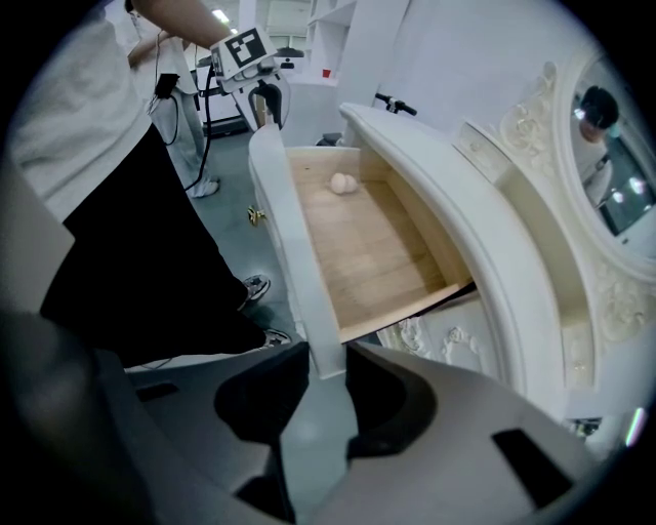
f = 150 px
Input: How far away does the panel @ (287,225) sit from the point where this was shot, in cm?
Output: 12.8
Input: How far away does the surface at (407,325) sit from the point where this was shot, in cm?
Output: 27.1
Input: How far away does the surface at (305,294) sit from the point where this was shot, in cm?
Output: 11.7
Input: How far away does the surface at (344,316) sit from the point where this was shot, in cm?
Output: 20.7
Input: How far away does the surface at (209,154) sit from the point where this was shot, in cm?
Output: 117.4
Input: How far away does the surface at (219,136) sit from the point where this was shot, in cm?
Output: 131.8
